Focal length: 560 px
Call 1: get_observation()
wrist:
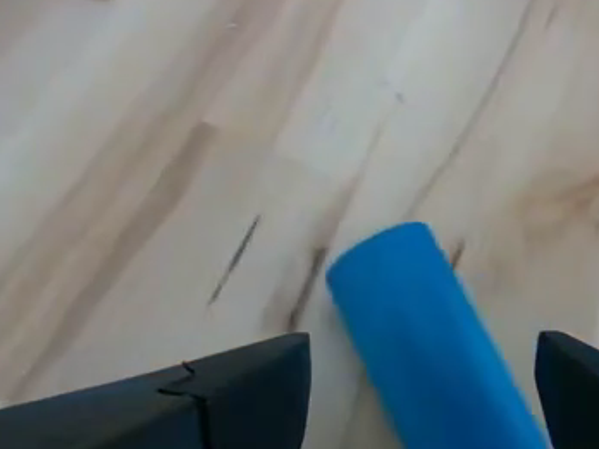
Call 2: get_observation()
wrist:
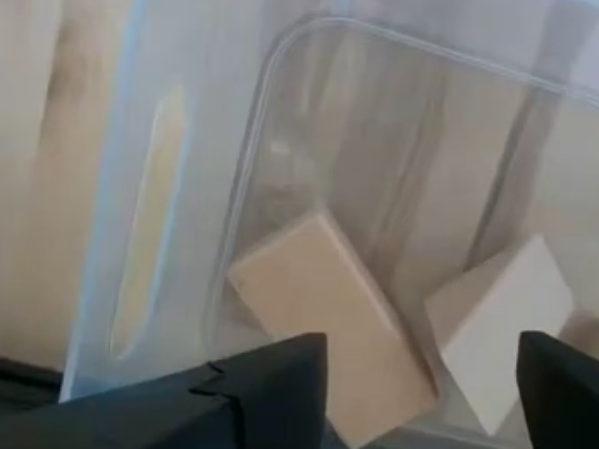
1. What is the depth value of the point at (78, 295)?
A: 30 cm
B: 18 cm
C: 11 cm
B
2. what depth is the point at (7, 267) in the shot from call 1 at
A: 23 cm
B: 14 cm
B
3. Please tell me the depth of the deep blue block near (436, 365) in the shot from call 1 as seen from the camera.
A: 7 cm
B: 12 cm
B
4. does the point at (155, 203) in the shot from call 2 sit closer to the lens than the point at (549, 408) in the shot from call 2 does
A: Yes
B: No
B
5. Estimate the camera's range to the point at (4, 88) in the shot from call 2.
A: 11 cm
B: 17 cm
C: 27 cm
B
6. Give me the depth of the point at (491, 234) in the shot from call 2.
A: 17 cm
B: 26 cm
A
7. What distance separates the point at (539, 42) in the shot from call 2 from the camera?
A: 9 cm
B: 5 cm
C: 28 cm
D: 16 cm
D
